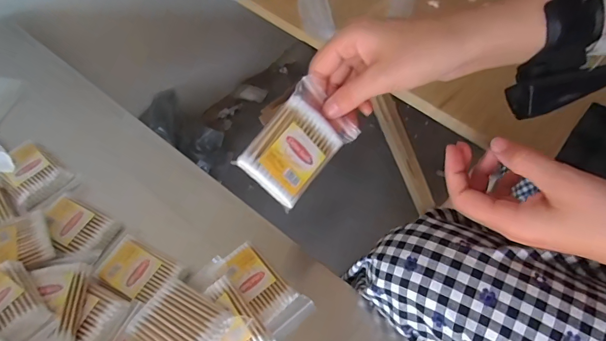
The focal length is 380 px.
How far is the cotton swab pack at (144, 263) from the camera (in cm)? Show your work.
Edges: (115, 239), (179, 276)
Real span ≈ 6.9 cm
Apparent span = sqrt((179 - 115)^2 + (276 - 239)^2) = 74 px
Distance from the camera = focal length * real span / apparent span = 380 * 6.9 / 74 = 35.4 cm
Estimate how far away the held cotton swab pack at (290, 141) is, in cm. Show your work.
Edges: (325, 93), (250, 177)
Real span ≈ 8.8 cm
Apparent span = sqrt((325 - 250)^2 + (177 - 93)^2) = 113 px
Distance from the camera = focal length * real span / apparent span = 380 * 8.8 / 113 = 29.6 cm
